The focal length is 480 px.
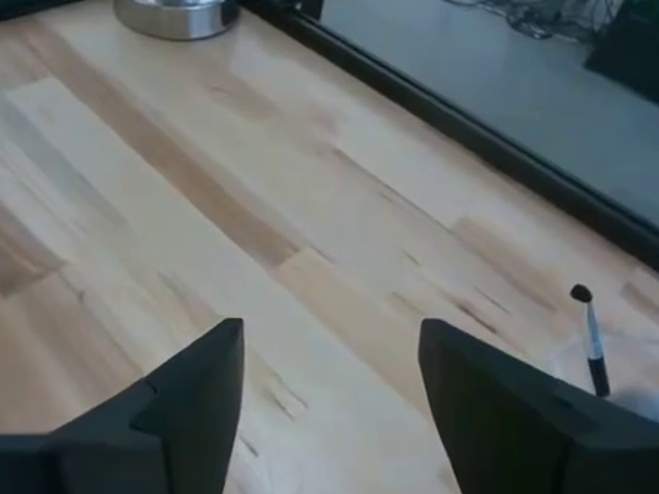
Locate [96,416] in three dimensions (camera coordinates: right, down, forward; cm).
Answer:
(-3.1, 2.2, 6.0)

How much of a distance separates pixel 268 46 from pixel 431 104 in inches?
6.75

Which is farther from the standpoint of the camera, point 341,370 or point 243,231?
point 243,231

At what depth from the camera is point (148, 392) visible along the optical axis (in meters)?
0.067

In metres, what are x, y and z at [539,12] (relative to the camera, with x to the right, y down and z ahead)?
(1.136, -1.278, 2.720)

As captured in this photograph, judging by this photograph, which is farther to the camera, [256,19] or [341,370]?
[256,19]

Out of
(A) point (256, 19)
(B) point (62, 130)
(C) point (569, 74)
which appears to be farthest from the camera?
(C) point (569, 74)

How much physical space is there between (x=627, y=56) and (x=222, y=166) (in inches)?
104.42

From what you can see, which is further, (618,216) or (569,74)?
(569,74)

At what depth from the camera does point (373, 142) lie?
0.409 m

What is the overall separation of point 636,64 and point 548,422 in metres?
2.855

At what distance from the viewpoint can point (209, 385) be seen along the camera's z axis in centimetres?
7.3

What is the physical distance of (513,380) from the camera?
0.076m

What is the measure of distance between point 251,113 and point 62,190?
165 mm

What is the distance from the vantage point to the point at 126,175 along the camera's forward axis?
332 millimetres

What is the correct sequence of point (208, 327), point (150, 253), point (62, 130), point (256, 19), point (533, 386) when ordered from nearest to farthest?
point (533, 386) < point (208, 327) < point (150, 253) < point (62, 130) < point (256, 19)

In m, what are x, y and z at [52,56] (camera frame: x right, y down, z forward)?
(-0.243, -0.167, 0.401)

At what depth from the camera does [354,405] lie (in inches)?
10.28

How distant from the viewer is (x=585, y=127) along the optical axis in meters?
2.148

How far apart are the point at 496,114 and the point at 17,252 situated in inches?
82.16

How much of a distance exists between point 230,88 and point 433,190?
0.198 meters

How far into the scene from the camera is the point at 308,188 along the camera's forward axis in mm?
361

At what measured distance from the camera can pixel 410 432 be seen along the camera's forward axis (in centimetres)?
25.8
